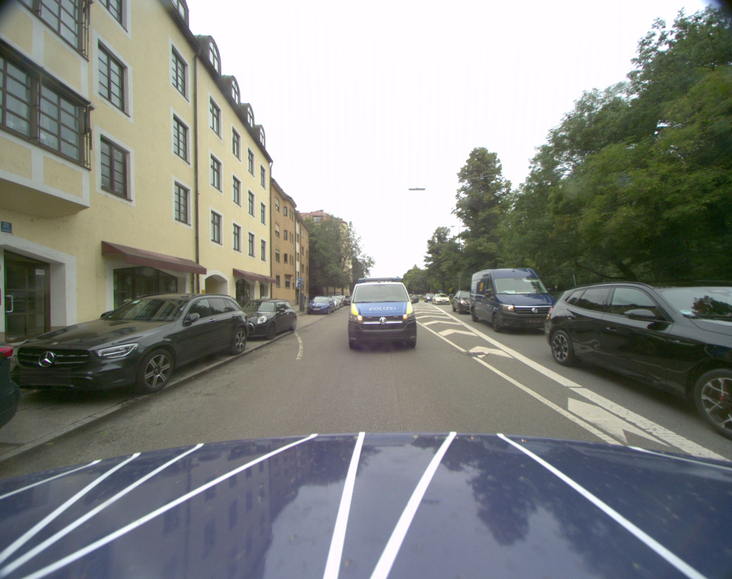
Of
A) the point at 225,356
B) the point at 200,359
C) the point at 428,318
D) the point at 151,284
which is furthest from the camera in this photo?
the point at 428,318

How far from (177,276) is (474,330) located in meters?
13.9

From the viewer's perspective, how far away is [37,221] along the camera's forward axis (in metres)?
7.15

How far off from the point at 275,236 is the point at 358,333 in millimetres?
23855

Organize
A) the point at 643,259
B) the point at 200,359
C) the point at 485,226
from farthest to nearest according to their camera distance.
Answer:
1. the point at 485,226
2. the point at 643,259
3. the point at 200,359

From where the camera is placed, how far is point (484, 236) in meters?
35.3

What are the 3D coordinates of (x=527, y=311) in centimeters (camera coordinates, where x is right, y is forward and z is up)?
(554, 932, -76)

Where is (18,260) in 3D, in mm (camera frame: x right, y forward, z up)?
(-9172, 7041, 771)

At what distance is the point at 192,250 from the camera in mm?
14067

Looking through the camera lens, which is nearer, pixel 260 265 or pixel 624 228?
pixel 624 228

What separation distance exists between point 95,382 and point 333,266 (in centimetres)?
4016

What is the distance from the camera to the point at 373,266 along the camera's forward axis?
56.7m

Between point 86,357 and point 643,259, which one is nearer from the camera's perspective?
point 86,357

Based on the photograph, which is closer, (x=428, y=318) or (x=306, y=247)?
(x=428, y=318)

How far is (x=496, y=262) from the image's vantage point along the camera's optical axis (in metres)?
35.3

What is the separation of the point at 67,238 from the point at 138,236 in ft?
9.01

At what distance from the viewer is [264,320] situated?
9.25 metres

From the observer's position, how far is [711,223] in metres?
12.1

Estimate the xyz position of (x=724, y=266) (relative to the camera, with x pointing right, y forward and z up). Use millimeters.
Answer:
(15746, 12053, 980)

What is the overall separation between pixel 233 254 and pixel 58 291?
36.9 feet

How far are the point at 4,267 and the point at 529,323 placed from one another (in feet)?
49.6

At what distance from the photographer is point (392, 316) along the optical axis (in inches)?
282

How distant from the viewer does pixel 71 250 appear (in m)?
8.06
